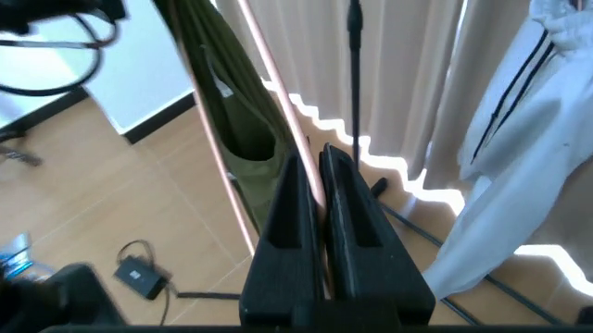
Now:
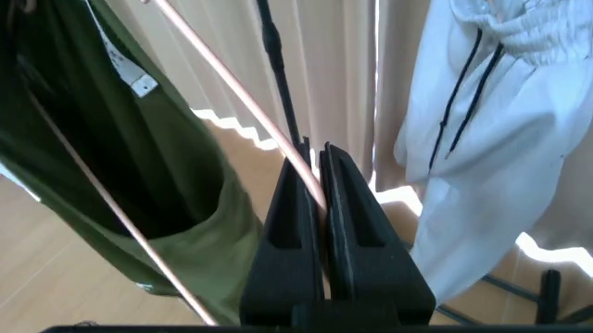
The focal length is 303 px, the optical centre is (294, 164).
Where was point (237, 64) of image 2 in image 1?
[315, 39]
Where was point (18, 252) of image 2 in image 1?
[101, 171]
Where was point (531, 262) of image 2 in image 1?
[573, 293]
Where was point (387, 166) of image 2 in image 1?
[440, 164]
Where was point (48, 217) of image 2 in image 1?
[127, 149]
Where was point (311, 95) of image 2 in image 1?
[379, 80]
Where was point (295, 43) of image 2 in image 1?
[375, 26]
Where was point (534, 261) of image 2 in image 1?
[576, 293]
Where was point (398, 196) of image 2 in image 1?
[443, 197]
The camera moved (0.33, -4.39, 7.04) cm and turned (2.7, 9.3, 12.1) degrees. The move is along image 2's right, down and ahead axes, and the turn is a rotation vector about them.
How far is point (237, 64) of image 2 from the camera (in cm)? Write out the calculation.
Match in image 1: (315, 39)
Lens distortion: small
Corrected for the turn = (315, 39) rotated by (-2.7, -9.3, -12.1) degrees = (241, 58)
Disparity in y = 58 - 64 = -6 px, too small to triangulate
Depth by eye: about 104.4 cm
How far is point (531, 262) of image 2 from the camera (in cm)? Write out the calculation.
Match in image 1: (573, 293)
Lens distortion: small
Corrected for the turn = (573, 293) rotated by (-2.7, -9.3, -12.1) degrees = (516, 242)
Disparity in y = 242 - 262 = -20 px
Pixels from centre = 242 - 164 = 78 px
Depth = (focal length * move down - pixels from centre * move ahead) / disparity = (303 * (-4.39) - 78 * 7.04) / (-20) = (-1330.17 - 549.12) / (-20) = -1879.29 / (-20) = 94.0 cm
